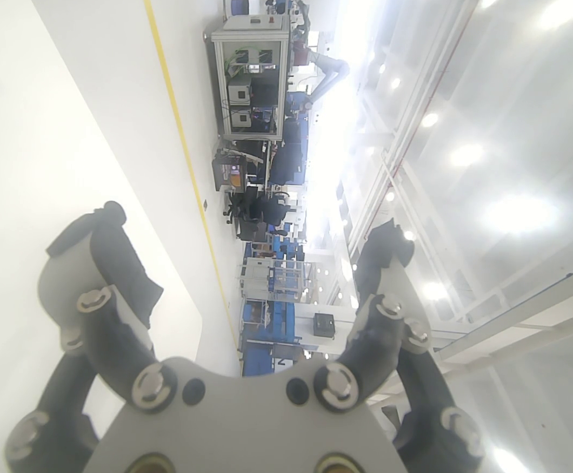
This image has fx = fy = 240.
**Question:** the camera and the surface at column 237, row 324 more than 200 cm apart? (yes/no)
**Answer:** yes

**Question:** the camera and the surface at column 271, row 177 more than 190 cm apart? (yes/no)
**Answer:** yes

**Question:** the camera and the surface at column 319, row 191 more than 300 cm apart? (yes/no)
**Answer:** yes

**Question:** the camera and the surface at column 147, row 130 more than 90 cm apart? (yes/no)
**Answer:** yes

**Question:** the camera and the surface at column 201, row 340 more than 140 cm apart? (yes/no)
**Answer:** yes

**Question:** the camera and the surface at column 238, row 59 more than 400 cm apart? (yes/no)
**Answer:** no

